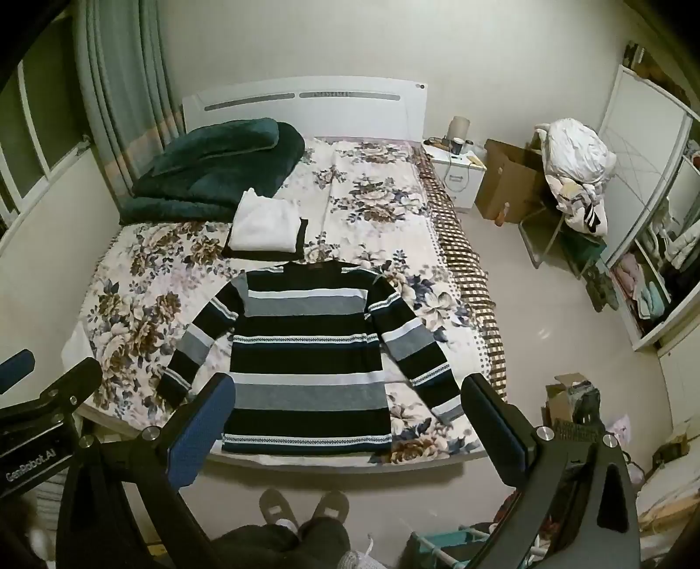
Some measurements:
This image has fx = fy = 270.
Input: How far is the surface at (360,116) located from the surface at (337,121)? Measure in meters.
Output: ~0.16 m
Input: Distance from camera: which is greater, the surface at (129,415) or the surface at (360,116)?
Output: the surface at (360,116)
Input: Tell me the distance from the viewpoint to the surface at (391,194). Measure in meters.
Output: ~1.18 m
Input: Between the surface at (337,121) and the surface at (288,398), which is further from where the shot was taken?
Output: the surface at (337,121)
Input: Taking depth into account, what's the distance between the surface at (288,398) and the surface at (129,415)? Measure in meters.
Output: ~0.54 m
Input: how far away is the surface at (298,149) from the camera in this shot
Measure in meters.
Output: ~1.29 m
